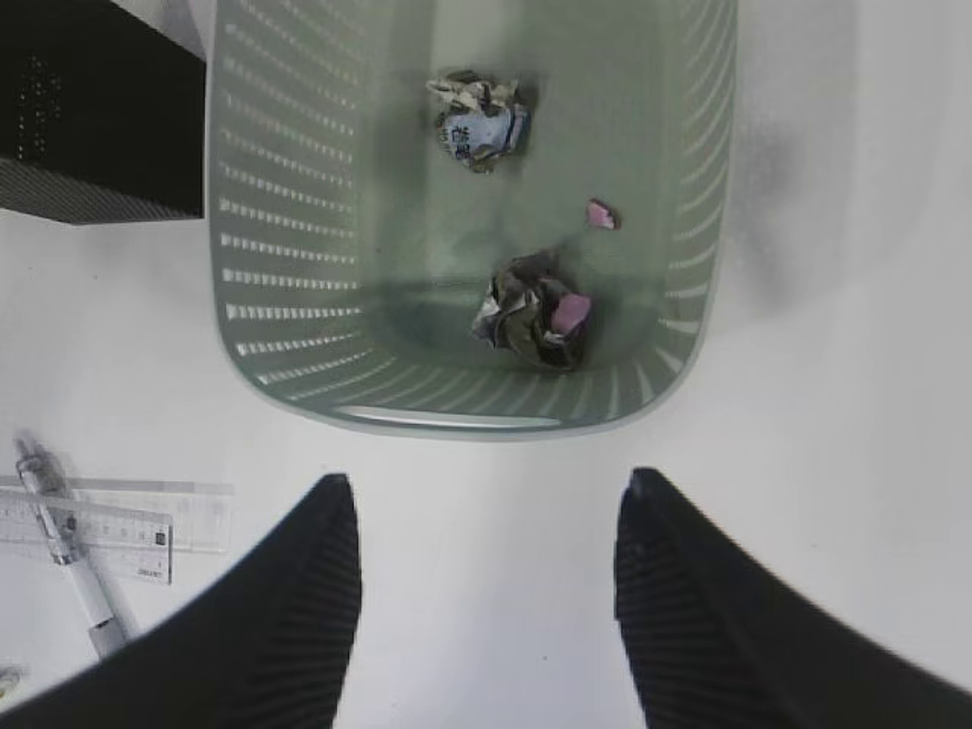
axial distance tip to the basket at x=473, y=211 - 8in
